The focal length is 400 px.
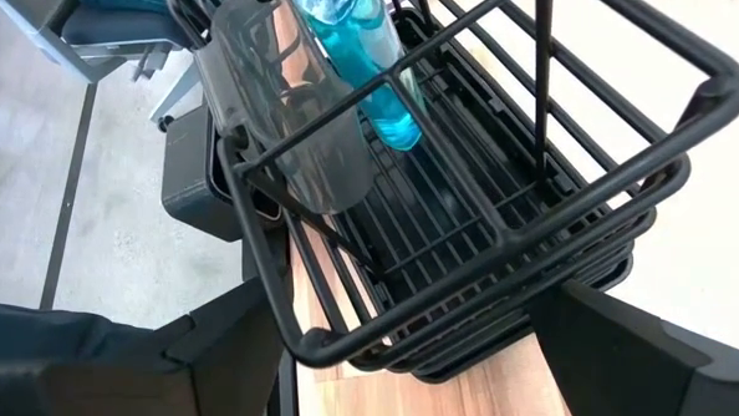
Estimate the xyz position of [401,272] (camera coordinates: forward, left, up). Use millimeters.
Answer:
(153, -12, -24)

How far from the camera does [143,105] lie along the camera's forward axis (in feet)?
5.52

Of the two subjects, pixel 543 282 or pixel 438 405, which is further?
pixel 438 405

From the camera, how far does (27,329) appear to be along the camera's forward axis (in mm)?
623

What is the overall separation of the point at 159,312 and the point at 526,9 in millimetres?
1358

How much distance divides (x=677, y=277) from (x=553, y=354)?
7.2 cm

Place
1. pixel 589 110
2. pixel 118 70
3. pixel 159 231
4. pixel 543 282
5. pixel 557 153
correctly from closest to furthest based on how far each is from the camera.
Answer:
pixel 543 282
pixel 557 153
pixel 589 110
pixel 159 231
pixel 118 70

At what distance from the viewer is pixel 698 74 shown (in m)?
0.15

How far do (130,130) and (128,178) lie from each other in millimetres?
241

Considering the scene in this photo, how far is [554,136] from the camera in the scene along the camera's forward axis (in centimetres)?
16.4

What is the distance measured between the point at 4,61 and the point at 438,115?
3.13 metres

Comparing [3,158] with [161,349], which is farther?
[3,158]

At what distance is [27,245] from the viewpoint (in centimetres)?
163.0

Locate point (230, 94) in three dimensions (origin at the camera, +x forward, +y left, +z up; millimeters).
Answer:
(102, 35, 29)

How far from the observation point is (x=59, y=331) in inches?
26.22

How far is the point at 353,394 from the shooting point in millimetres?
155

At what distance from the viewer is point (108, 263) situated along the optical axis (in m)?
1.42
